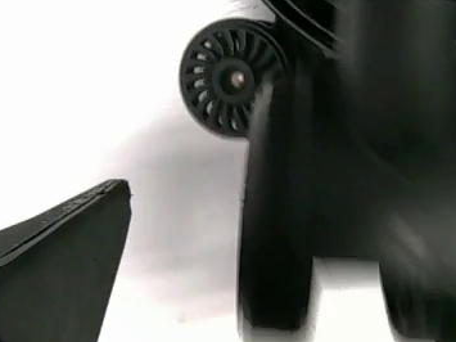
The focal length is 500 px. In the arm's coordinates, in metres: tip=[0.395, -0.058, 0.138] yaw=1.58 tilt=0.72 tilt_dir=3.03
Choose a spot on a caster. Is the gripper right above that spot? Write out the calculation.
Caster: at (234, 54)
Going straight down, the gripper lands at: (257, 130)
Error right in the image: about -0.011 m
Error up in the image: about 0.039 m
Image right, in the arm's axes = (cos(yaw), sin(yaw)) = (cos(1.58), sin(1.58)) = (-0.009, 1.000)
Image up, in the arm's axes = (-sin(yaw), cos(yaw)) = (-1.000, -0.009)
Move = error right * image right + error up * image up = -0.011 * (-0.009, 1.000) + 0.039 * (-1.000, -0.009) = (-0.039, -0.011) m
Goal = tip + move = (0.395, -0.058) + (-0.039, -0.011) = (0.356, -0.069) m
Length of the move = sqrt((-0.039)^2 + (-0.011)^2) = 0.041 m
Lined up (within 0.02 m)? 0.041 >= 0.02, so no
